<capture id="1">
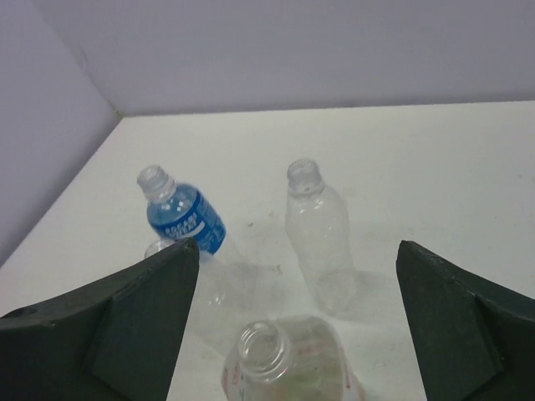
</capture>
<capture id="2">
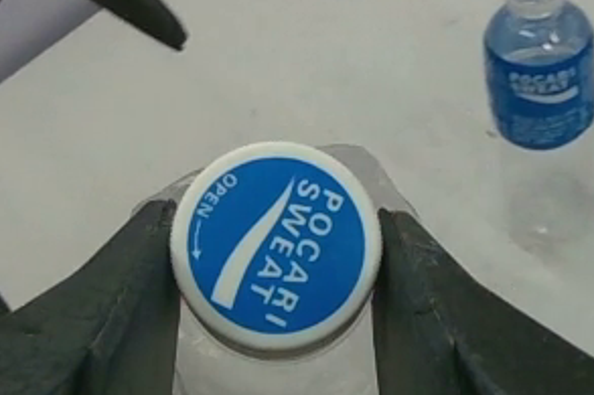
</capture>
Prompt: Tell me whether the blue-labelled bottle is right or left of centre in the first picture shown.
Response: left

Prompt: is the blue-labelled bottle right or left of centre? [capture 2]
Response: right

